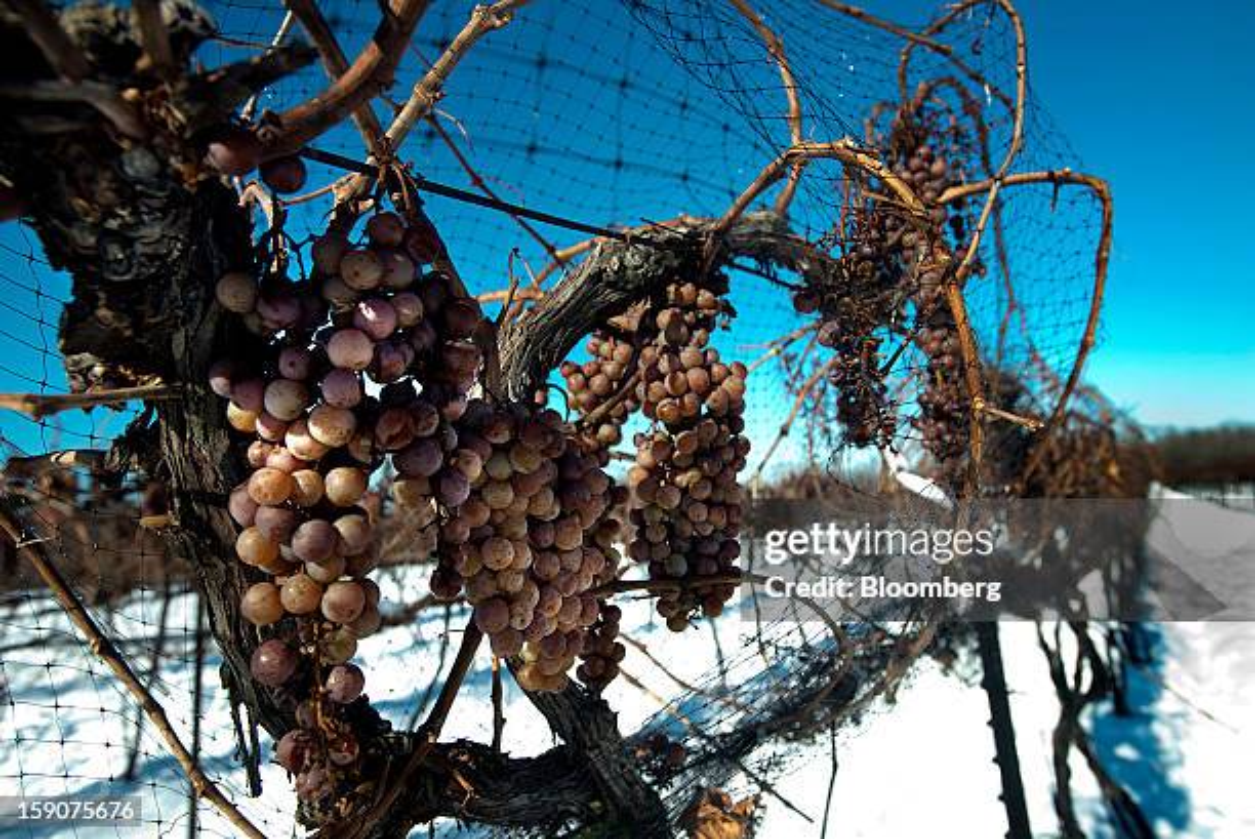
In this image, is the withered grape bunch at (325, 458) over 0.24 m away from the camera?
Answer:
yep
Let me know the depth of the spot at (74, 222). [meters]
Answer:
0.30 m
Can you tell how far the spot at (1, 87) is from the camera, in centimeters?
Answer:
26 cm
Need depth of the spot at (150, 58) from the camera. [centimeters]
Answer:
27 cm
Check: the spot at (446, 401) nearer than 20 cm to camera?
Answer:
nope
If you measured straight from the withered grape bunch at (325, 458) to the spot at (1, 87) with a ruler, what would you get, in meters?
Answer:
0.16 m
